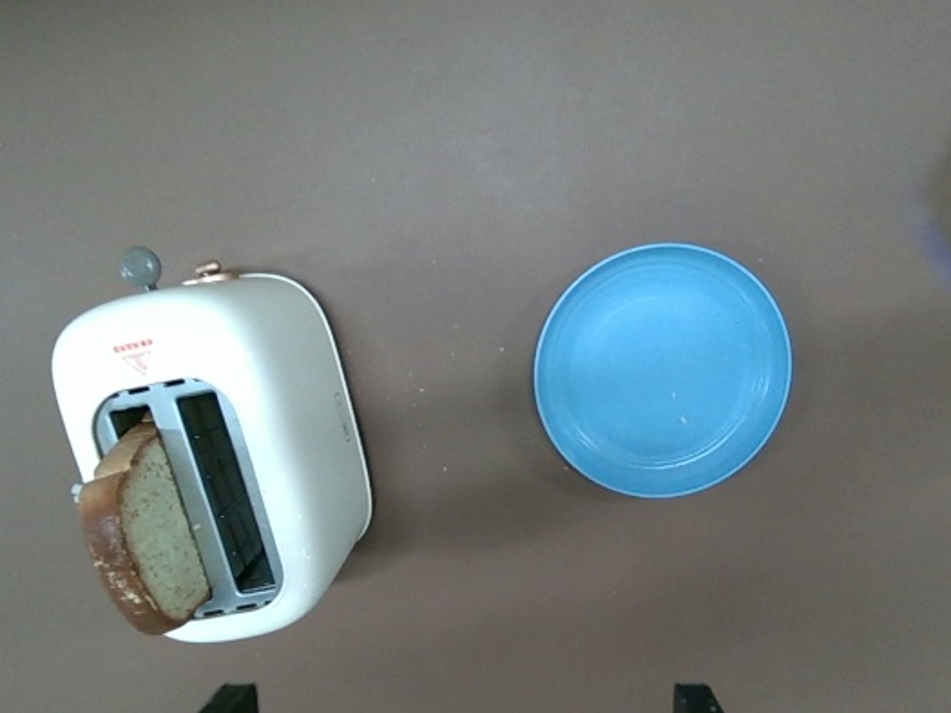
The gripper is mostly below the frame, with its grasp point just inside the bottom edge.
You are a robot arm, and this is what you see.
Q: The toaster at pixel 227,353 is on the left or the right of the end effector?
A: left
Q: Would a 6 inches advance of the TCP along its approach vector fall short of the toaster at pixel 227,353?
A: Yes
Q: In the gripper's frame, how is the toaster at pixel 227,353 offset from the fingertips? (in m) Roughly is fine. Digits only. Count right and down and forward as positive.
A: (-0.15, -0.09, 0.24)
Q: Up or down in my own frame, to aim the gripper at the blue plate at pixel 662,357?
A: up
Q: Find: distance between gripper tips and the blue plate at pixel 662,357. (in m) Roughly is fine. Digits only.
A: 0.43
